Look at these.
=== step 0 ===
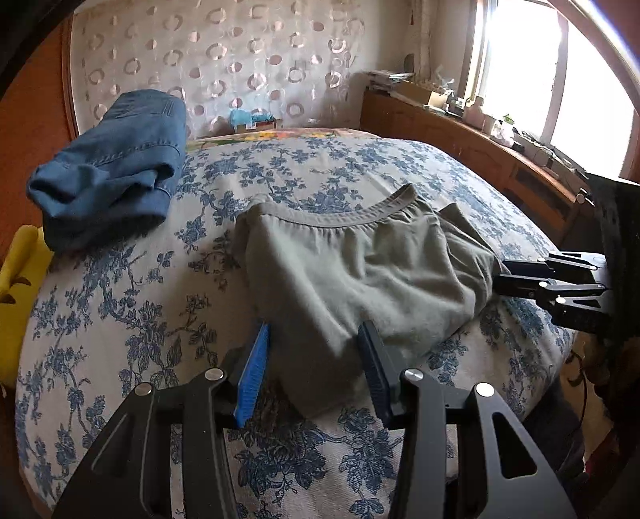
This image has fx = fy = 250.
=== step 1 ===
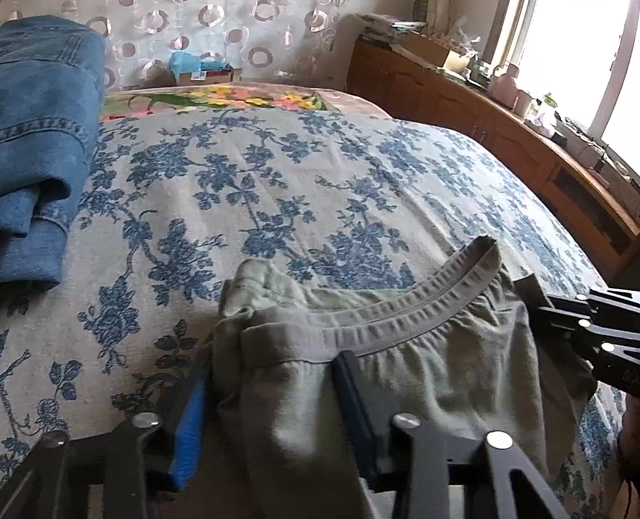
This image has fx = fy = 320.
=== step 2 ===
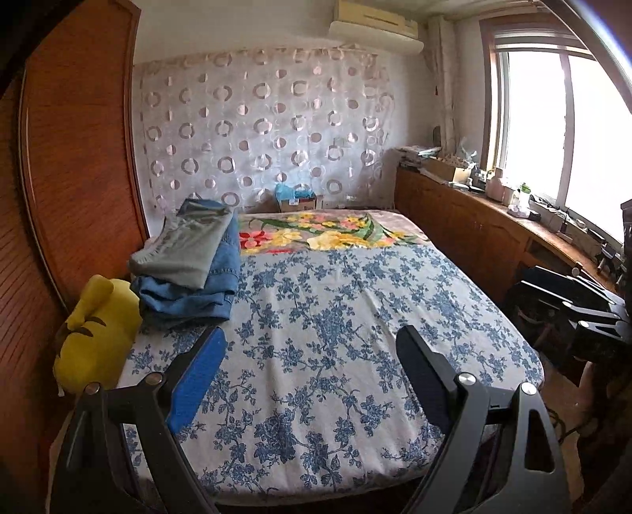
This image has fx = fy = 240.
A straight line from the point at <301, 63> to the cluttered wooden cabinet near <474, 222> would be 178.8 cm long.
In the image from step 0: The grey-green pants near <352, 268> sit 14.9 cm from the camera.
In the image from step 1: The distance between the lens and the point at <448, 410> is 12.0 cm.
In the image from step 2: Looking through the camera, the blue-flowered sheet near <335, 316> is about 36.8 cm away.
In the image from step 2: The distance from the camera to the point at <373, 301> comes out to 39.9 cm.
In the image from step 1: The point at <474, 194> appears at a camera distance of 29.7 cm.
